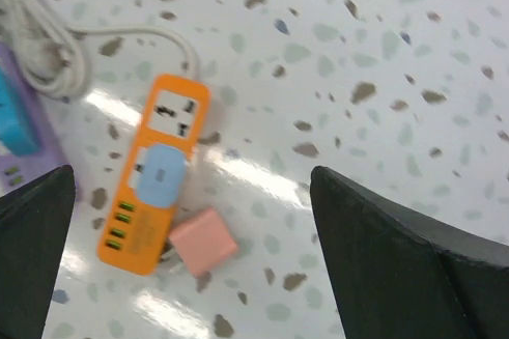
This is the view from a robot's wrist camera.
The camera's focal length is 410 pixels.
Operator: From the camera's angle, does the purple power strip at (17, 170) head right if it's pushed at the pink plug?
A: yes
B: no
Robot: A: yes
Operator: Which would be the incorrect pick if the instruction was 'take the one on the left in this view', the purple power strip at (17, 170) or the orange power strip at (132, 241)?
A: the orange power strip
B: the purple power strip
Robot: A: the orange power strip
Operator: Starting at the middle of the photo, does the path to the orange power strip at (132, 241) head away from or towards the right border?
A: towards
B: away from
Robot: B: away from
